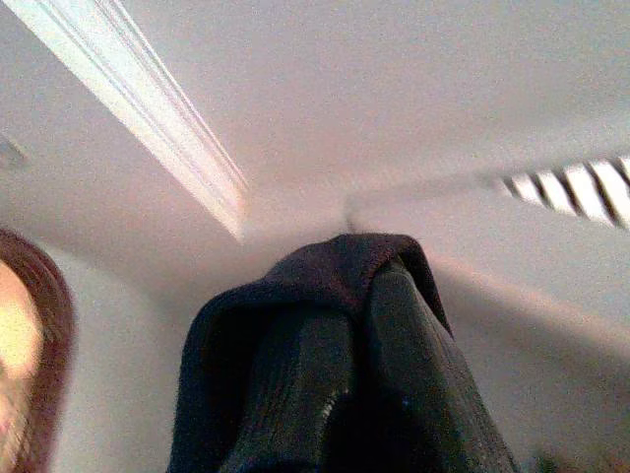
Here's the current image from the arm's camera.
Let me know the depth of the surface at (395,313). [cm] 6.7 centimeters
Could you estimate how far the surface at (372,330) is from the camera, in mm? 66 millimeters
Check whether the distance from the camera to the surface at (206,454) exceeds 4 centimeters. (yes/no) yes
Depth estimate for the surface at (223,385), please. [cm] 7.1 centimeters
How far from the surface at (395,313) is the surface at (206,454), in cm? 4.1 centimeters
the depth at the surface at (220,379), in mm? 71 millimeters
